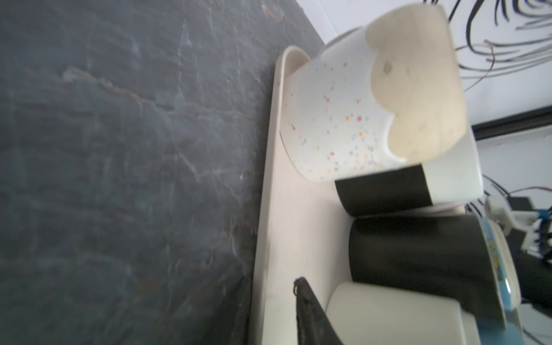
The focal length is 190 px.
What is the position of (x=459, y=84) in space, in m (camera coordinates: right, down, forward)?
(0.086, -0.040, 0.089)

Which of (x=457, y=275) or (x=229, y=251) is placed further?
(x=457, y=275)

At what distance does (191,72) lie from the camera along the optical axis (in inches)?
3.80

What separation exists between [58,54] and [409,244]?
0.226 metres

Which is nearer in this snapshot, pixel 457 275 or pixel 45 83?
pixel 45 83

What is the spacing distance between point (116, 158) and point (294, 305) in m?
0.118

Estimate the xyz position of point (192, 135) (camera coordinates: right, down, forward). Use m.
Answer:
(-0.039, -0.018, 0.092)

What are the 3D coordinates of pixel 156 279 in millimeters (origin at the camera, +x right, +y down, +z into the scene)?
(-44, 36, 72)

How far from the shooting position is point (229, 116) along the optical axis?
0.110m

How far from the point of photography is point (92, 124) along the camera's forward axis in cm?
6.5

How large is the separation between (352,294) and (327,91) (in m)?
0.136

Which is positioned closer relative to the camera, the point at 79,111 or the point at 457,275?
the point at 79,111

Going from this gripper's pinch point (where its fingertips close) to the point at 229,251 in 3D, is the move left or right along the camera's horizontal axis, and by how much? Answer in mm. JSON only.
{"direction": "left", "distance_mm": 21}

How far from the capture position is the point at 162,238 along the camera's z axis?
7.5 centimetres

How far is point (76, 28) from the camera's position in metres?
0.066

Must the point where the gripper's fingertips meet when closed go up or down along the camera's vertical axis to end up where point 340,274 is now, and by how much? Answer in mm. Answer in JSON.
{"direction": "down", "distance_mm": 31}

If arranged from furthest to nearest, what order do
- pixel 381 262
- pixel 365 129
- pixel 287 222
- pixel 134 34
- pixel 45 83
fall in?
pixel 381 262
pixel 287 222
pixel 365 129
pixel 134 34
pixel 45 83

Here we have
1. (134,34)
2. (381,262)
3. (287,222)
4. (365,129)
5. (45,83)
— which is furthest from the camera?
(381,262)

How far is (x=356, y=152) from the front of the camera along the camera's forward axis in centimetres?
11.6

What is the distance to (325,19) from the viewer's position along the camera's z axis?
26.2cm

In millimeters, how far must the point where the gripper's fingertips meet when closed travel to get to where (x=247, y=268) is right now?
17

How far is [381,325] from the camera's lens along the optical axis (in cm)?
11.9

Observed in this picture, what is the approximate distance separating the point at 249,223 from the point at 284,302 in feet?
0.161

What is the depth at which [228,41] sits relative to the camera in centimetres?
11.9

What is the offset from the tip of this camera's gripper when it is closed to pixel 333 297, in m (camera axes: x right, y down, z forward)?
(0.047, 0.038, 0.056)

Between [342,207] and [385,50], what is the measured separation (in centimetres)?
13.6

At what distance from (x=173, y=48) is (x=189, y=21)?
0.020 metres
